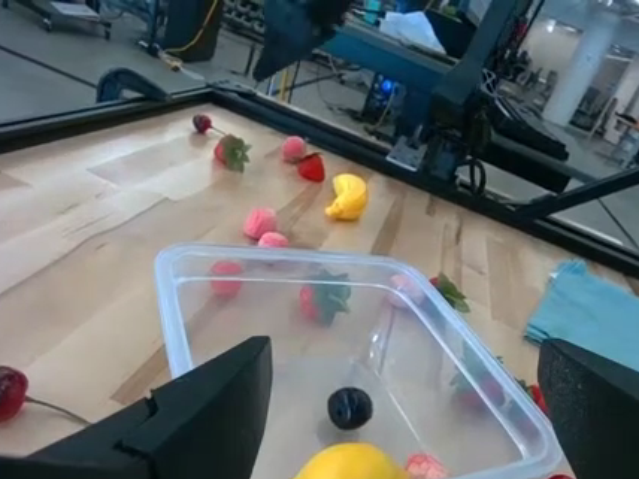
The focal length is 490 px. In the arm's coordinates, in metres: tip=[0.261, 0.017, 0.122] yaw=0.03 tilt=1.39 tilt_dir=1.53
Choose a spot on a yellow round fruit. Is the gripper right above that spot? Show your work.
Yellow round fruit: at (351, 472)
Where the gripper would land: below the picture
Gap right in the picture ≈ 0.021 m
Gap up in the picture ≈ 0.050 m
Picture right, in the arm's axes = (cos(yaw), sin(yaw)) = (cos(0.03), sin(0.03)) = (1.000, 0.030)
Picture up, in the arm's axes = (-sin(yaw), cos(yaw)) = (-0.030, 1.000)
Move = gap right · picture right + gap up · picture up = 0.021 · (1.000, 0.030) + 0.050 · (-0.030, 1.000) = (0.019, 0.051) m
Target = tip + move = (0.261, 0.017) + (0.019, 0.051) = (0.280, 0.068) m
Length of the move = √(0.019² + 0.051²) = 0.054 m
Lined up (within 0.02 m)? 0.054 ≥ 0.02, so no
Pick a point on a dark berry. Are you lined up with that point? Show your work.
Dark berry: at (348, 403)
Where the gripper would land: below the picture
Gap right in the picture ≈ 0.028 m
Gap up in the picture ≈ 0.124 m
Picture right, in the arm's axes = (cos(yaw), sin(yaw)) = (cos(0.03), sin(0.03)) = (1.000, 0.030)
Picture up, in the arm's axes = (-sin(yaw), cos(yaw)) = (-0.030, 1.000)
Move = gap right · picture right + gap up · picture up = 0.028 · (1.000, 0.030) + 0.124 · (-0.030, 1.000) = (0.024, 0.125) m
Target = tip + move = (0.261, 0.017) + (0.024, 0.125) = (0.285, 0.142) m
Length of the move = √(0.024² + 0.125²) = 0.127 m
Lined up (within 0.02 m)? 0.127 ≥ 0.02, so no
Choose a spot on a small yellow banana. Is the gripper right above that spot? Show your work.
Small yellow banana: at (348, 206)
Where the gripper would land: below the picture
Gap right in the picture ≈ 0.021 m
Gap up in the picture ≈ 0.419 m
Picture right, in the arm's axes = (cos(yaw), sin(yaw)) = (cos(0.03), sin(0.03)) = (1.000, 0.030)
Picture up, in the arm's axes = (-sin(yaw), cos(yaw)) = (-0.030, 1.000)
Move = gap right · picture right + gap up · picture up = 0.021 · (1.000, 0.030) + 0.419 · (-0.030, 1.000) = (0.008, 0.420) m
Target = tip + move = (0.261, 0.017) + (0.008, 0.420) = (0.269, 0.437) m
Length of the move = √(0.008² + 0.420²) = 0.420 m
Lined up (within 0.02 m)? 0.420 ≥ 0.02, so no
